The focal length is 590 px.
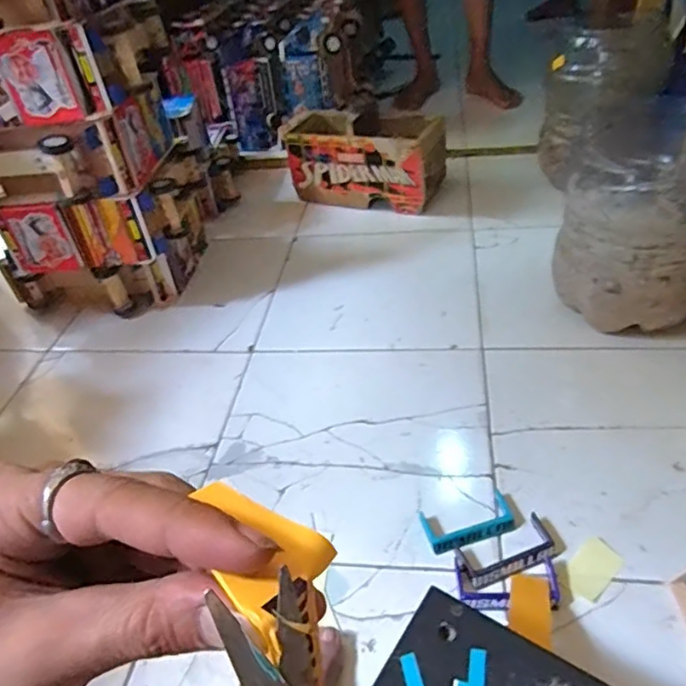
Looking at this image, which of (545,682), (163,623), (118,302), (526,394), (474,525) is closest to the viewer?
(163,623)

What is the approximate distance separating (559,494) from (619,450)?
10.6 cm

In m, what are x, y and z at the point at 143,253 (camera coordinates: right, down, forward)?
(-0.355, -0.160, 1.041)

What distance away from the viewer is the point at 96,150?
35.80 inches

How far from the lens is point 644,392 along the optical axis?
0.840m

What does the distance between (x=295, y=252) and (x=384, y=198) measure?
237mm

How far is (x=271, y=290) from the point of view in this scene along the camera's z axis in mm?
1165

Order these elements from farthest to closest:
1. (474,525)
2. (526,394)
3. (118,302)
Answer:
(118,302), (526,394), (474,525)

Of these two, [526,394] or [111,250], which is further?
[111,250]

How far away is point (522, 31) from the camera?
237.4 cm

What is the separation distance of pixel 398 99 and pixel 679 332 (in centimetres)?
117.5

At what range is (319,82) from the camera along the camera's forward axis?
1448mm

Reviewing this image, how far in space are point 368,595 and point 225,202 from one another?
3.407 ft

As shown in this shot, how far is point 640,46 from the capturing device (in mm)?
1206

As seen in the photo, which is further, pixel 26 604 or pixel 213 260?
pixel 213 260

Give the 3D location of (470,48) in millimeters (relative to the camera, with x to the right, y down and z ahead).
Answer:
(373, -861, 1715)

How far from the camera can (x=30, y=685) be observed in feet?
0.516

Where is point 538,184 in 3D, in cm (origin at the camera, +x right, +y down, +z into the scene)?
(46.2, -37.6, 138.6)

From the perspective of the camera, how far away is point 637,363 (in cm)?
87.8

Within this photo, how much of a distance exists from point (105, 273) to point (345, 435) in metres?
0.559

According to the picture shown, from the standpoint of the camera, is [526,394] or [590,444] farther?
[526,394]

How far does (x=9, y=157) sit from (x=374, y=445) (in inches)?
29.15

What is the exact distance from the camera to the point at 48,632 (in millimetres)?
162
